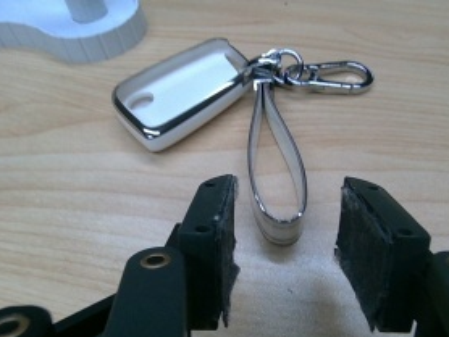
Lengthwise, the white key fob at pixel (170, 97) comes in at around 6.7 centimeters.
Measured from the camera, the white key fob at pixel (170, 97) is 15.8 centimeters away.
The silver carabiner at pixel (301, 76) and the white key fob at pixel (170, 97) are 6.8 centimeters apart.
